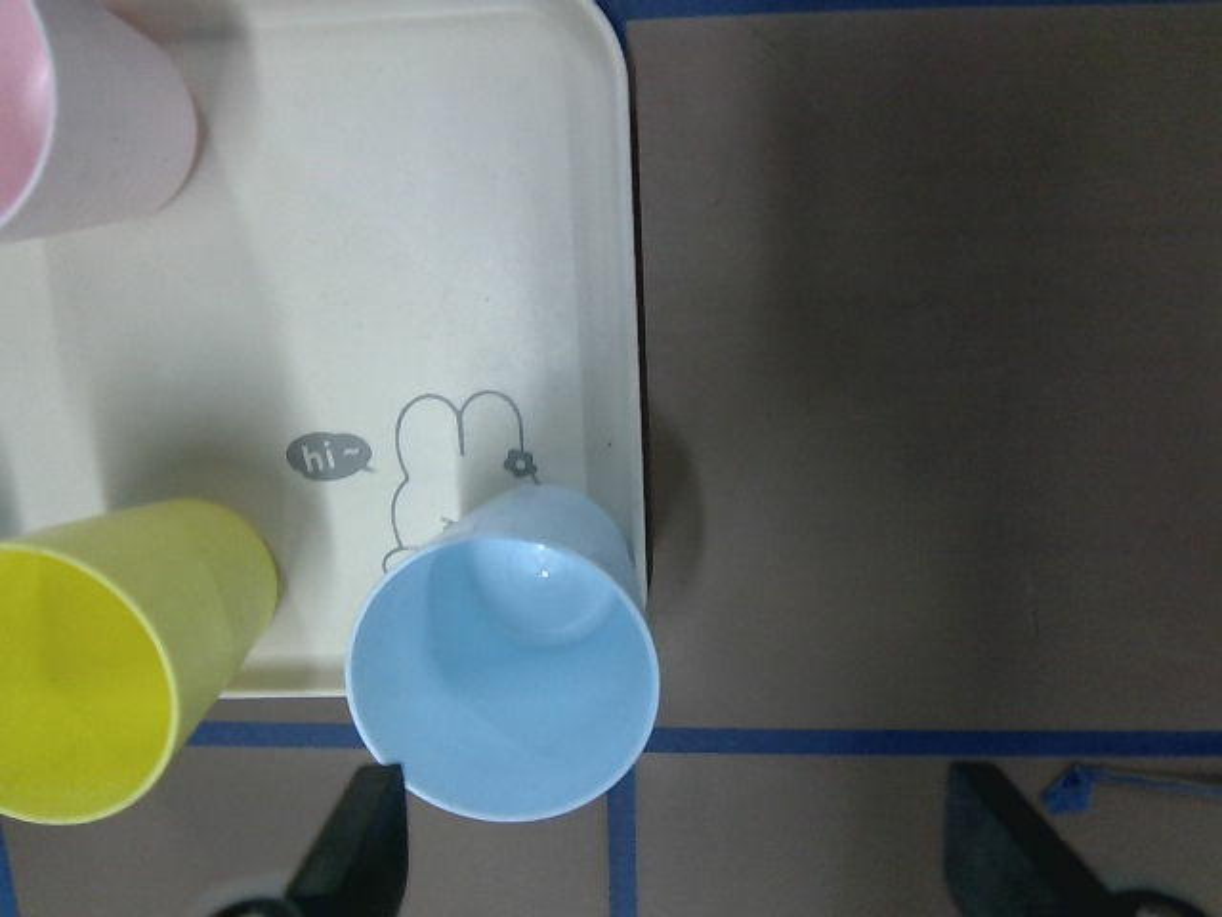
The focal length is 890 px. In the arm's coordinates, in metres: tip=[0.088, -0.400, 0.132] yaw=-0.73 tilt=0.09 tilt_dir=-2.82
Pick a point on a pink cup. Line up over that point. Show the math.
Pink cup: pixel (96, 104)
Going straight down, the gripper lands at: (674, 555)
Gap right in the image ≈ -0.135 m
Gap up in the image ≈ 0.133 m
Image right, in the arm's axes = (cos(yaw), sin(yaw)) = (cos(-0.73), sin(-0.73)) = (0.745, -0.667)
Image up, in the arm's axes = (-sin(yaw), cos(yaw)) = (0.667, 0.745)
Move = gap right * image right + gap up * image up = -0.135 * (0.745, -0.667) + 0.133 * (0.667, 0.745) = (-0.012, 0.189) m
Target = tip + move = (0.088, -0.400) + (-0.012, 0.189) = (0.076, -0.211) m
Length of the move = sqrt((-0.012)^2 + 0.189^2) = 0.189 m
Lined up before moving (within 0.02 m)? 0.189 >= 0.02, so no
